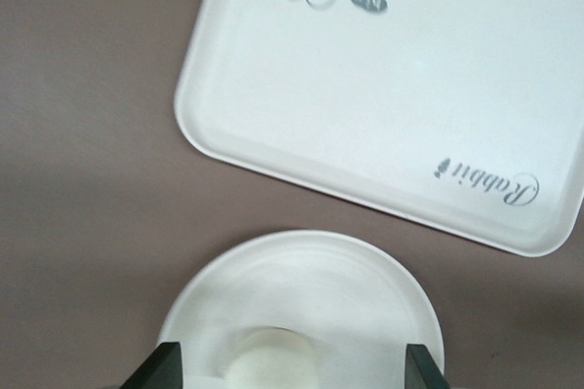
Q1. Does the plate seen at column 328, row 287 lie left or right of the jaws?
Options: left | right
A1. right

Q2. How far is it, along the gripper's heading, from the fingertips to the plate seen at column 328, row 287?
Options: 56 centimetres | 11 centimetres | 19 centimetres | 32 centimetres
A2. 11 centimetres

